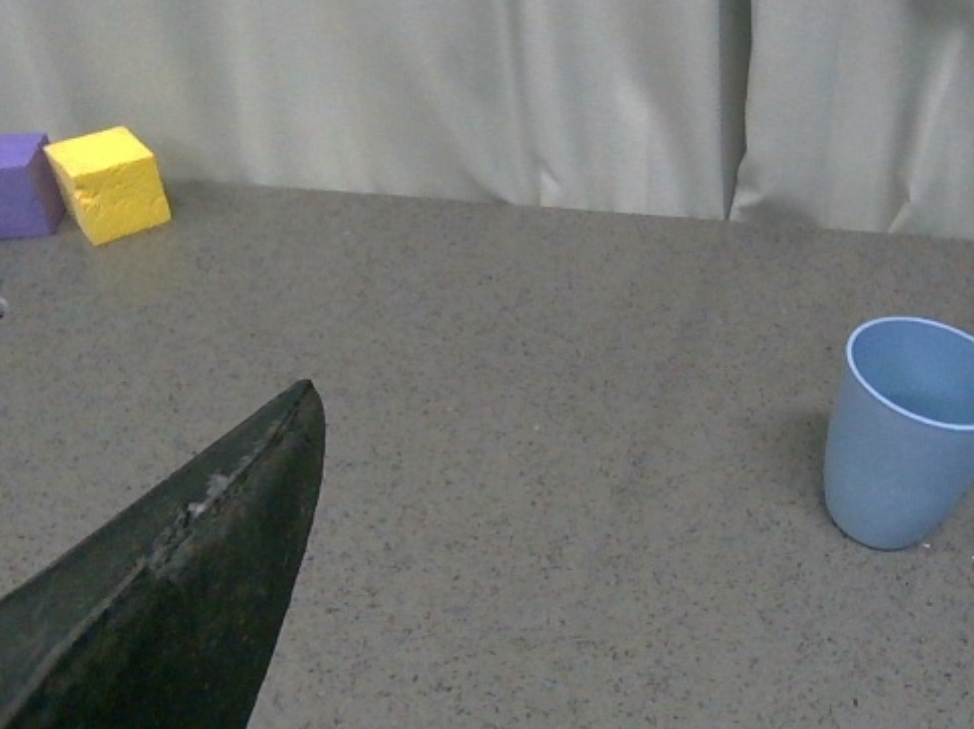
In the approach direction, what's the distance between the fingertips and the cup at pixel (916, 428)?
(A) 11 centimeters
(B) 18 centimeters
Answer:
(B)
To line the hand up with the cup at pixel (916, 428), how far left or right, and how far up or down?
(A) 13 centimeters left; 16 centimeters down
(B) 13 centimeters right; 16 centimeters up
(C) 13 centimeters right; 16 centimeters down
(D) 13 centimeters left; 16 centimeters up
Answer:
(C)
